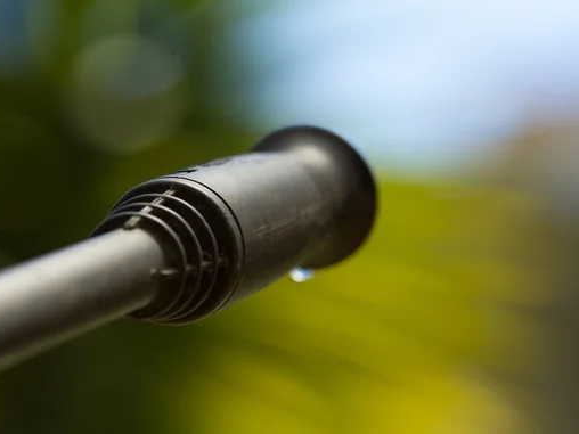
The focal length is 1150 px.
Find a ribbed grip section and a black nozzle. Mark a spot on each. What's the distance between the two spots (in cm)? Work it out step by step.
Ribbed grip section: pixel (180, 248), depth ~ 22.8 cm
Black nozzle: pixel (251, 220), depth ~ 24.5 cm
Difference in the image plane ~ 1.5 cm
Depth difference = 24.5 - 22.8 = 1.7 cm
Straight-line distance = sqrt(difference in the image plane**2 + depth difference**2) = sqrt(1.5**2 + 1.7**2) = 2.3 cm
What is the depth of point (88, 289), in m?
0.208
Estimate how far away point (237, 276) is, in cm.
23.9
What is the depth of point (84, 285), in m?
0.207
